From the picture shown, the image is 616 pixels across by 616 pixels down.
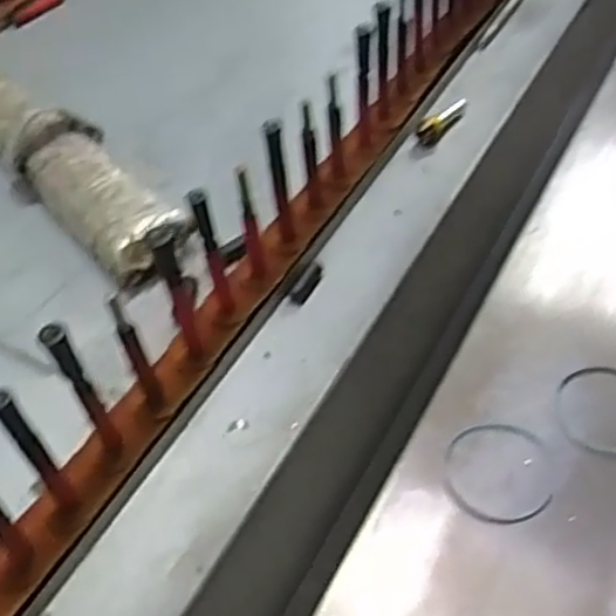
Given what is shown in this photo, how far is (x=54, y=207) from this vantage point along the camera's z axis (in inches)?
31.98

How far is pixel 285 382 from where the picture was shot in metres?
0.664

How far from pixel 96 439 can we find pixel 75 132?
1.324 ft

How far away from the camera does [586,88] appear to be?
112.2 cm

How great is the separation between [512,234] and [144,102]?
1.611ft

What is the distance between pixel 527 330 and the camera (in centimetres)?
89.3

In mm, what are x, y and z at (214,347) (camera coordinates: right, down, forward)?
(-81, 34, 679)

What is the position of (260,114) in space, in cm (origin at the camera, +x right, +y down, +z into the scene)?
(-5.8, -23.8, 94.1)

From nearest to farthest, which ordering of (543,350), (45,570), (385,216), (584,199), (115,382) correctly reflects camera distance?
(45,570)
(115,382)
(385,216)
(543,350)
(584,199)

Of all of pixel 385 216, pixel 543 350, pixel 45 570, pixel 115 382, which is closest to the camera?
pixel 45 570

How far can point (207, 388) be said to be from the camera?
663 millimetres

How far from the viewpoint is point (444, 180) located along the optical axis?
31.80 inches

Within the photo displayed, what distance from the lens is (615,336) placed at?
0.853m

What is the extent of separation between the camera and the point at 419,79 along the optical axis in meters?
0.880

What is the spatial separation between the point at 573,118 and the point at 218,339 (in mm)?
693

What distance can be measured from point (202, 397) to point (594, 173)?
0.613 metres

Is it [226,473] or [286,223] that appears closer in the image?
[226,473]

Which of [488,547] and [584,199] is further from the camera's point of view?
[584,199]

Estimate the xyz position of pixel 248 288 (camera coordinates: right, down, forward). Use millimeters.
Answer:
(-55, -18, 721)

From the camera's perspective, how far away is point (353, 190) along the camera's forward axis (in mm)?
795

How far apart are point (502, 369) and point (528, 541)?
0.190 meters

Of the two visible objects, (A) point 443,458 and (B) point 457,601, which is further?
(A) point 443,458

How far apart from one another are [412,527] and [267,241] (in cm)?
31.1
